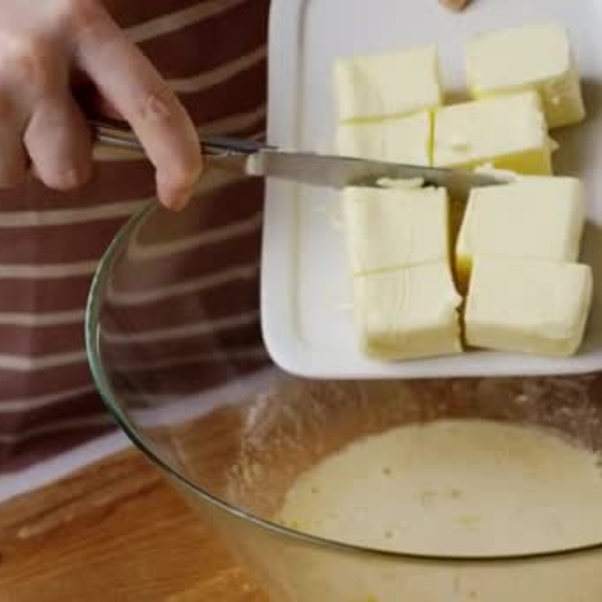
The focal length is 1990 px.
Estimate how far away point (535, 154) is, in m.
0.690
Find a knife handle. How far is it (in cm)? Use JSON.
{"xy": [134, 143], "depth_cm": 65.9}
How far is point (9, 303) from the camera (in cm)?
82.0
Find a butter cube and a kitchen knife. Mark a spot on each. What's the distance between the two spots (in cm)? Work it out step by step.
Butter cube: at (528, 305), depth: about 65.3 cm
Kitchen knife: at (308, 164), depth: about 68.6 cm
Gap in the image plane: about 8.9 cm
Depth gap = 68.6 - 65.3 = 3.3 cm
Total distance = sqrt(gap in the image plane^2 + depth gap^2) = sqrt(8.9^2 + 3.3^2) = 9.5 cm
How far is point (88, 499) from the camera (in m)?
0.761
